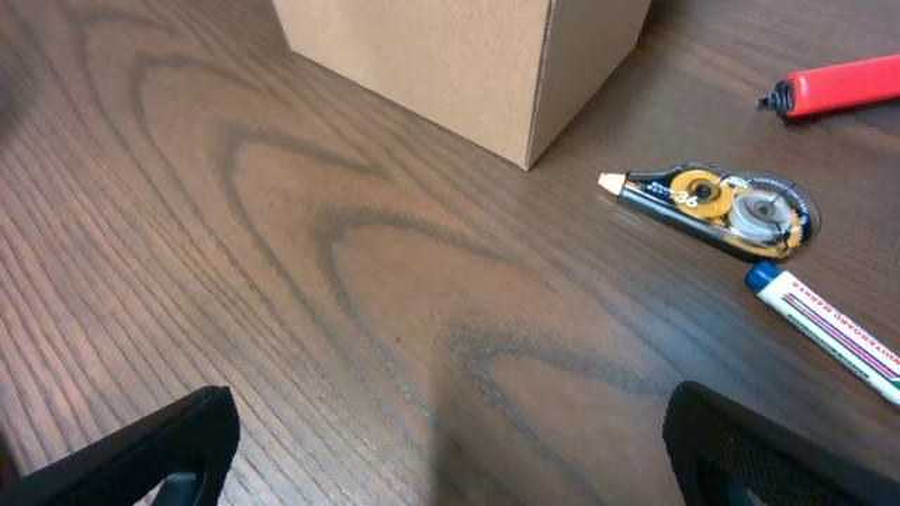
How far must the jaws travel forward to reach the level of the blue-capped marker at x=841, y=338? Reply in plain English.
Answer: Depth-wise, along the approach, the blue-capped marker at x=841, y=338 lies in front of the fingers by 0.079 m.
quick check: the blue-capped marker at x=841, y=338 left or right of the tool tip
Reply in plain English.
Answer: The side of the gripper that the blue-capped marker at x=841, y=338 is on is the right.
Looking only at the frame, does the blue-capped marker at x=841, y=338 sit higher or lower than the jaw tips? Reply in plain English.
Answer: In the frame, the blue-capped marker at x=841, y=338 appears higher than the jaw tips.
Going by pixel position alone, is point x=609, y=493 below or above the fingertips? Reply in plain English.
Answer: Point x=609, y=493 appears below the fingertips in the photo.
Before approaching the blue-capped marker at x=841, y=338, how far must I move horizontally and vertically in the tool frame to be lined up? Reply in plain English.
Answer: In the gripper's frame, pointing the fingers straight at the blue-capped marker at x=841, y=338 calls for a shift of 0.157 m right and 0.035 m down.
